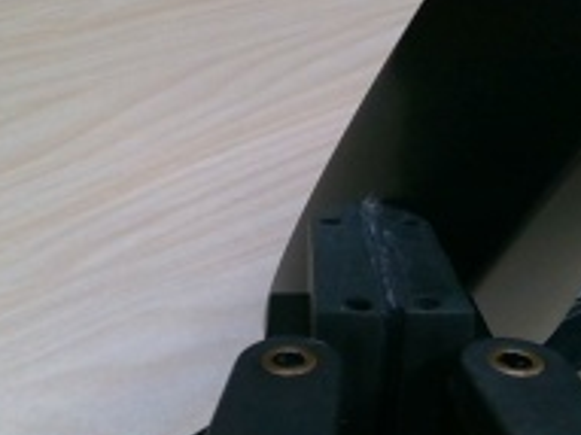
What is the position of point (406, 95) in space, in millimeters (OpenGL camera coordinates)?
(21, 21, -118)

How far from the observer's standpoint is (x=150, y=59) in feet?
0.978

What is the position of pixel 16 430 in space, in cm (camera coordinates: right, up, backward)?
(-7.7, -6.0, -18.6)

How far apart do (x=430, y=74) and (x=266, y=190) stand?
151mm

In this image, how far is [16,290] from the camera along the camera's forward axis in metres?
0.215

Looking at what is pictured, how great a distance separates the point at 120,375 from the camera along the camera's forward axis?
0.201 m

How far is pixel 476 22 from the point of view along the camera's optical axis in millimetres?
103

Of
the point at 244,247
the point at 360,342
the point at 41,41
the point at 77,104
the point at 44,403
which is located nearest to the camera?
the point at 360,342

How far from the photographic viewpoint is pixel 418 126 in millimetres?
115

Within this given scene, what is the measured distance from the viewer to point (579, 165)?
0.094m

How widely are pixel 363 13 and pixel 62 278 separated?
210 mm

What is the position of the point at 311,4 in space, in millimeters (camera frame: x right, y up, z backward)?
(11, 108, -344)

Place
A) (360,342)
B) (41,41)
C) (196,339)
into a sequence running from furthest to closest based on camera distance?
(41,41) > (196,339) > (360,342)

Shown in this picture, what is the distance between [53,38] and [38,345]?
6.02 inches

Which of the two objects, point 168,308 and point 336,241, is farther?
point 168,308

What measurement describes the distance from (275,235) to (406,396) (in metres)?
0.164

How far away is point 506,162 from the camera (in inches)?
3.91

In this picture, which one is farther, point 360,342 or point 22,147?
point 22,147

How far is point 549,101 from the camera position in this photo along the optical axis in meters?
0.094

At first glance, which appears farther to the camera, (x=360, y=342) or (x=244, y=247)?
(x=244, y=247)

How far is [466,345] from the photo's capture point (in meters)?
0.080

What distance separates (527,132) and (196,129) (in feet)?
0.635

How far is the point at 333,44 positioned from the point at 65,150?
0.456ft
